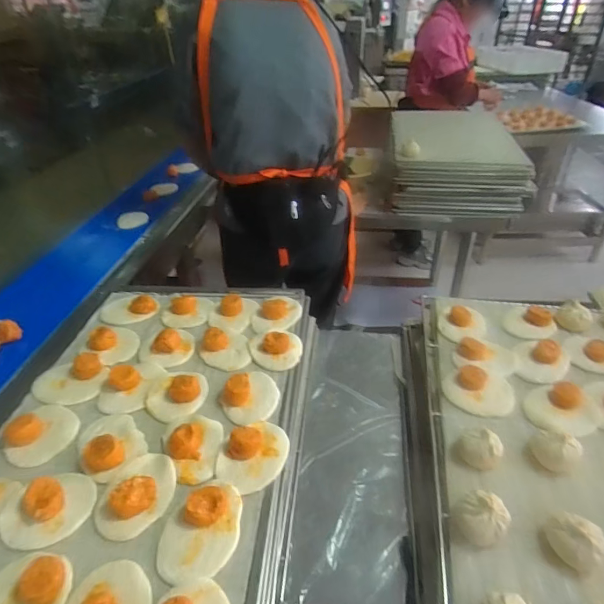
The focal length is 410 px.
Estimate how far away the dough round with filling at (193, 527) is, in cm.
46.3
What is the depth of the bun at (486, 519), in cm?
46.3
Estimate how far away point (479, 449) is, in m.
0.516
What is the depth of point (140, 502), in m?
0.481
